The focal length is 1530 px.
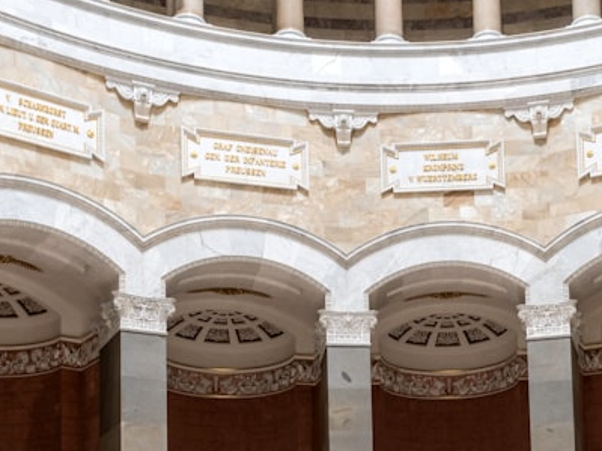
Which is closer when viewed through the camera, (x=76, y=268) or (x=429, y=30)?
(x=76, y=268)

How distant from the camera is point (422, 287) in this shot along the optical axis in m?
21.7

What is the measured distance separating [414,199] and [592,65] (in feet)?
10.1

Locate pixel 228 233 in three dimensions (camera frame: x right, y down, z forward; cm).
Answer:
(-97, 12, 2066)

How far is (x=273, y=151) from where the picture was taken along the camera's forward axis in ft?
69.8

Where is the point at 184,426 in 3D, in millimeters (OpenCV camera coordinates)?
(-1817, 3132, 23946)

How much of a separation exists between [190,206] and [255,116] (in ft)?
5.58

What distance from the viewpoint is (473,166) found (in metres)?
21.4

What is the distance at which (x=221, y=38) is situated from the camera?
21545mm

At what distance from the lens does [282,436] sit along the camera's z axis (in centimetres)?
2402

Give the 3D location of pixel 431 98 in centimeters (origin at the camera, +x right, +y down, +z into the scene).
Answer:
(184, -179, 2175)

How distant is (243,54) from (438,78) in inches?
109

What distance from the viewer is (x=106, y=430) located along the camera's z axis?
20059mm

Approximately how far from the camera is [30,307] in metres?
22.8

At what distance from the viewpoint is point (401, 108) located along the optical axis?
21.8 metres

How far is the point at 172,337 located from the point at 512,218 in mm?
6175

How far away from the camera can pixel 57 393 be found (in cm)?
2265

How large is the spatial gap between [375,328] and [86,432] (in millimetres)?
4671

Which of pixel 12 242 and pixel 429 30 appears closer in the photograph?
pixel 12 242

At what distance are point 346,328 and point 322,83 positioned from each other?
3.54m
